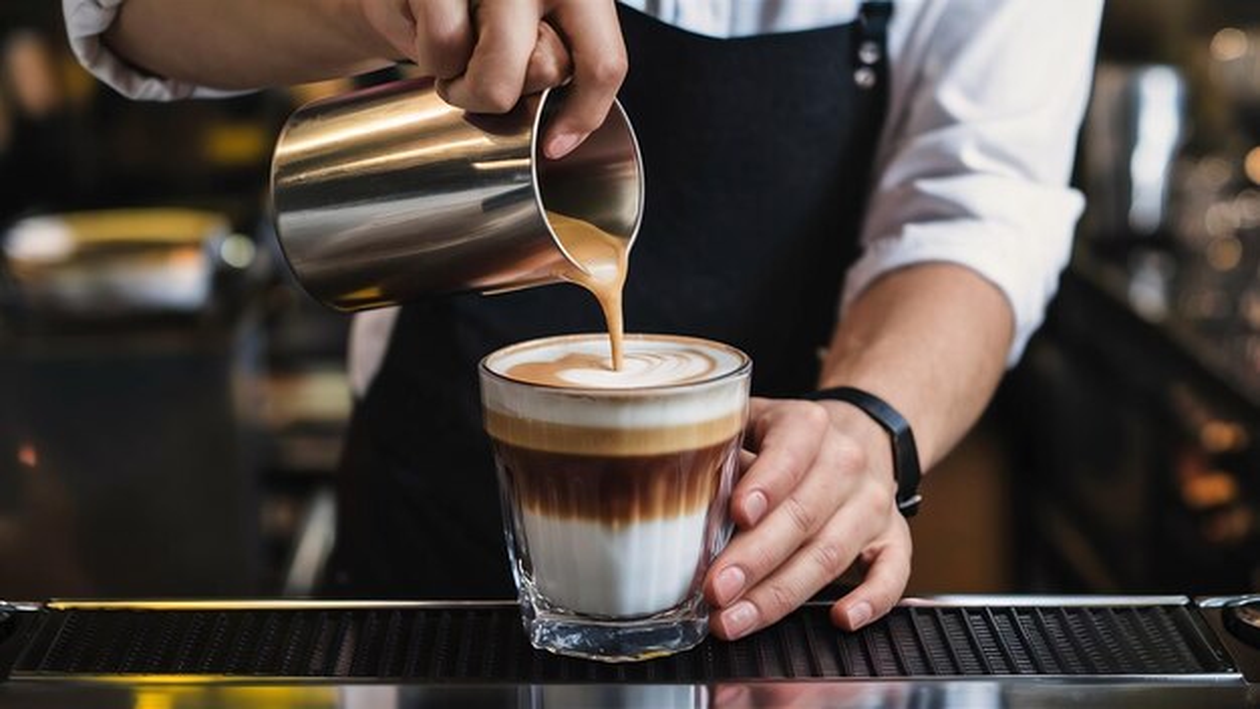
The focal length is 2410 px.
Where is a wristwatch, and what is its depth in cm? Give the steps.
Location: (894, 436)
Edges: (850, 387), (922, 500)
Span in the image = √((922 - 850)² + (500 - 387)²) = 134 px
Actual span ≈ 5.0 cm
Depth = focal length × actual span / span in the image = 2410 × 5.0 / 134 = 89.9 cm
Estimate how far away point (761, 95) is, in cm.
105.2
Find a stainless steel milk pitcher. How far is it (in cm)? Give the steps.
Location: (437, 194)
Edges: (272, 202), (643, 182)
Span in the image = √((643 - 272)² + (202 - 182)²) = 372 px
Actual span ≈ 12.5 cm
Depth = focal length × actual span / span in the image = 2410 × 12.5 / 372 = 81.0 cm
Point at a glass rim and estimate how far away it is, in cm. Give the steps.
Location: (618, 391)
Edges: (478, 365), (751, 367)
Span in the image = √((751 - 478)² + (367 - 365)²) = 273 px
Actual span ≈ 8.7 cm
Depth = focal length × actual span / span in the image = 2410 × 8.7 / 273 = 76.8 cm
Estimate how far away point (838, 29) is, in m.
1.045
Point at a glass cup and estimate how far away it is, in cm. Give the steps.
Location: (616, 492)
Edges: (608, 657), (633, 335)
Span in the image = √((633 - 608)² + (657 - 335)²) = 323 px
Actual span ≈ 10.1 cm
Depth = focal length × actual span / span in the image = 2410 × 10.1 / 323 = 75.4 cm
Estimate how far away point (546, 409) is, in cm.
73.6
